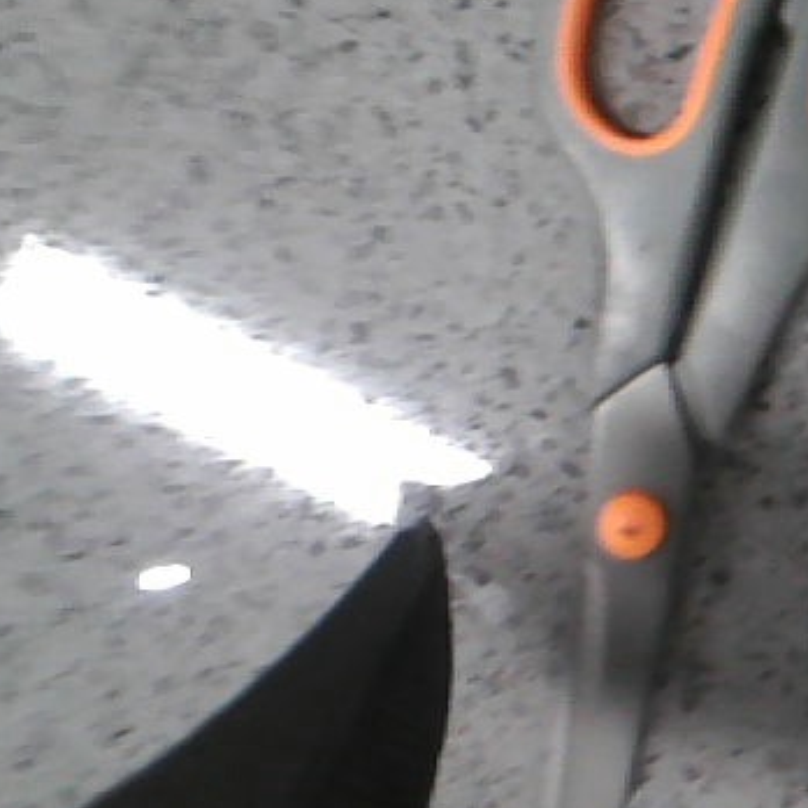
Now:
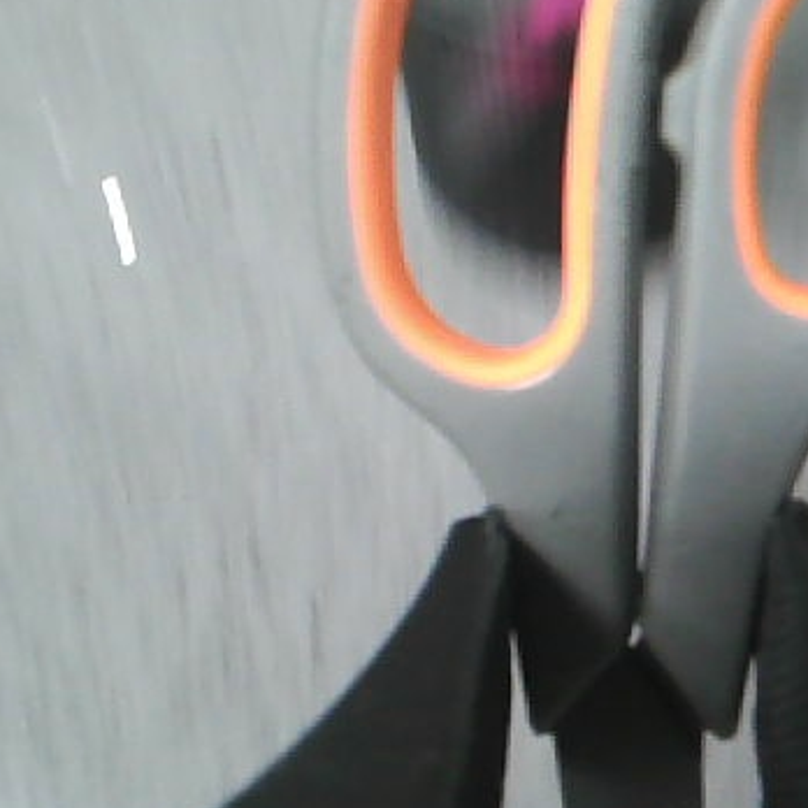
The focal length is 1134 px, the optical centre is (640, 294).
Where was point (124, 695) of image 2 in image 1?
[79, 88]
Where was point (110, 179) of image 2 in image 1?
out of view
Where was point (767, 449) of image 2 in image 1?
moved
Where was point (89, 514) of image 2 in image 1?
out of view
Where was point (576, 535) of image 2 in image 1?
moved
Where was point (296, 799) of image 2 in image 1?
on the gripper
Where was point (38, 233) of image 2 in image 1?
out of view
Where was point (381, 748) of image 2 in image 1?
on the gripper
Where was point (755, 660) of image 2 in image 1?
on the gripper
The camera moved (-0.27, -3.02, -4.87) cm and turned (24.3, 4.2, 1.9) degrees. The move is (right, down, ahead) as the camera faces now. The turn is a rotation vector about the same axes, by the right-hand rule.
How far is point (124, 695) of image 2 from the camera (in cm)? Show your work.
Same point in image 1: (79, 88)
Lens distortion: small
Corrected for the turn = (79, 88) rotated by (-24.3, -4.2, -1.9) degrees = (-39, 600)
Shift in x = -39 − 124 = -163 px
Pixels from centre = -39 − 640 = -679 px
Depth = (focal length × move right − pixels from centre × move ahead) / shift = (1134 × (-0.27) − (-679) × (-4.87)) / (-163) = (-306.18 − 3306.73) / (-163) = -3612.91 / (-163) = 22.2 cm
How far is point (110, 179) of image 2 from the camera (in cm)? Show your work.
Same point in image 1: out of view, so can't triangulate
Depth ≈ 26.6 cm
